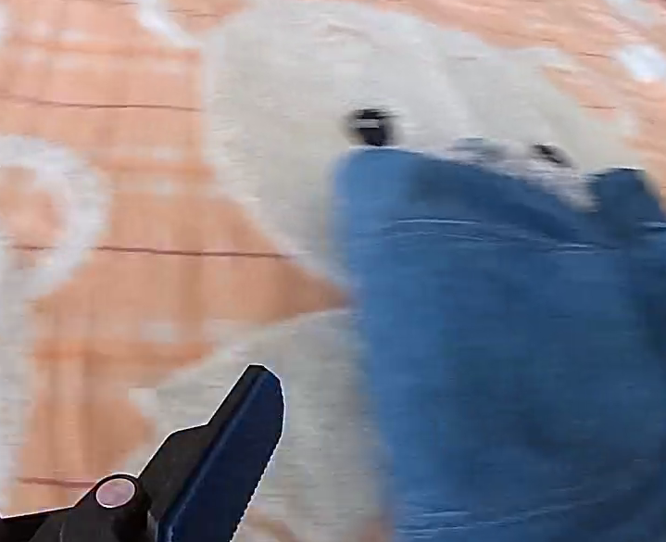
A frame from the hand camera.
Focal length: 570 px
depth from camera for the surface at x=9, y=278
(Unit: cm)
17.3 centimeters

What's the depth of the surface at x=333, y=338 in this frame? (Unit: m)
0.199 meters

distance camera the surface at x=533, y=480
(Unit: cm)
15.3 centimeters

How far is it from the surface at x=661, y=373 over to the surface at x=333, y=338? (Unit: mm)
116 millimeters

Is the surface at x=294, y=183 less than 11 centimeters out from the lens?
no

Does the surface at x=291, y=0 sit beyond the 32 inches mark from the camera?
no

